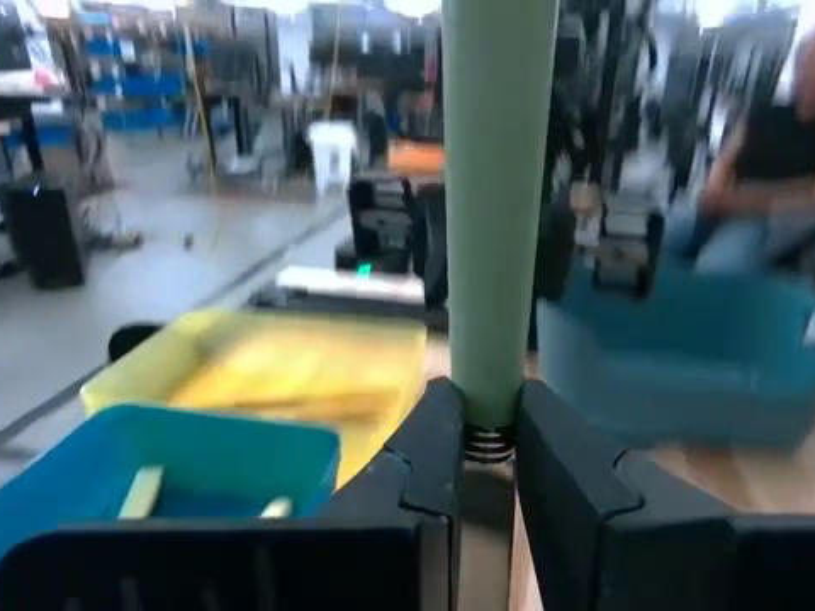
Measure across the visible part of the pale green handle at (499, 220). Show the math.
Actual size ≈ 1.4 cm
Edge pixels: (447, 220), (539, 220)
Apparent size = 539 − 447 = 92 px
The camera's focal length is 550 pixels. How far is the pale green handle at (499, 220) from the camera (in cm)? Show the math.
Distance = focal length × actual size / apparent size = 550 × 1.4 / 92 = 8.4 cm
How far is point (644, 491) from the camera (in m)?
0.063
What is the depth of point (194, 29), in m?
5.126
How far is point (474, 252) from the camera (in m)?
0.084
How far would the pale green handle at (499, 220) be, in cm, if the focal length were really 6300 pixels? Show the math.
Distance = focal length × actual size / apparent size = 6300 × 1.4 / 92 = 95.9 cm
